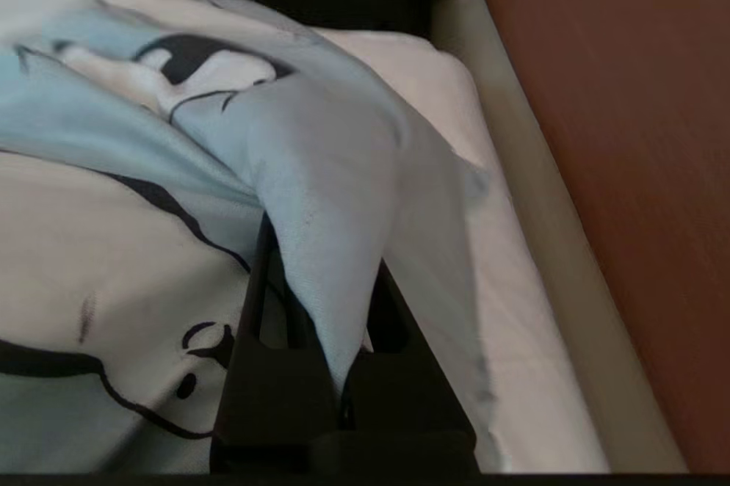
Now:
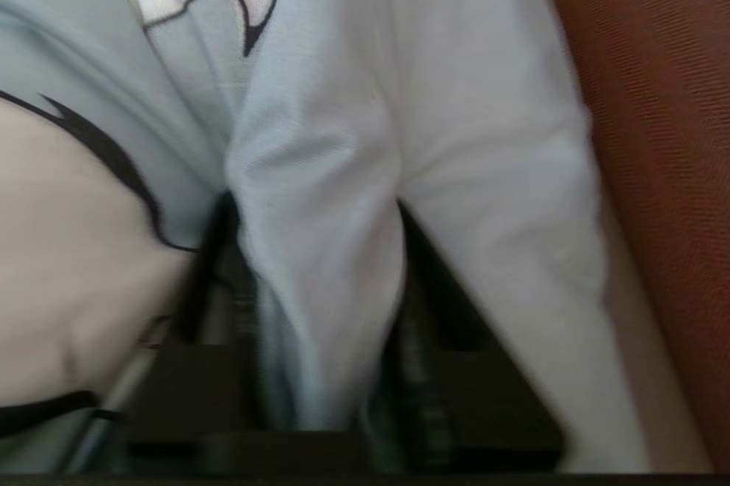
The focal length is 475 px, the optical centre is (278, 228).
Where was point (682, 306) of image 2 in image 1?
[664, 376]
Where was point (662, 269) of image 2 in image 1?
[649, 349]
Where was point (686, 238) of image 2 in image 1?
[663, 334]
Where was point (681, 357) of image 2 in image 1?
[667, 409]
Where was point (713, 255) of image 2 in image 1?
[681, 349]
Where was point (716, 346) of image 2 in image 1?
[688, 407]
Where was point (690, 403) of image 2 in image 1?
[675, 438]
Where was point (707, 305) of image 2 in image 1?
[680, 379]
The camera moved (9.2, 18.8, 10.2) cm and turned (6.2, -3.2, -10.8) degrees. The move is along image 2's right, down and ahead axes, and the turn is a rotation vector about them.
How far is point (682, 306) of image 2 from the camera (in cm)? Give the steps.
In image 1: (664, 376)
Lens distortion: small
Without the rotation = (664, 376) rotated by (-6.2, 3.2, 10.8) degrees = (688, 524)
Shift in y = 524 − 306 = 218 px
Pixels from centre = 524 − 228 = 296 px
Depth = (focal length × move down − pixels from centre × move ahead) / shift = (475 × 18.8 − 296 × 10.2) / 218 = (8930 − 3019.2) / 218 = 5910.8 / 218 = 27.1 cm
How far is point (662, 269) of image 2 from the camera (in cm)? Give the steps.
In image 1: (649, 349)
Lens distortion: small
Without the rotation = (649, 349) rotated by (-6.2, 3.2, 10.8) degrees = (674, 490)
Shift in y = 490 − 269 = 221 px
Pixels from centre = 490 − 228 = 262 px
Depth = (focal length × move down − pixels from centre × move ahead) / shift = (475 × 18.8 − 262 × 10.2) / 221 = (8930 − 2672.4) / 221 = 6257.6 / 221 = 28.3 cm
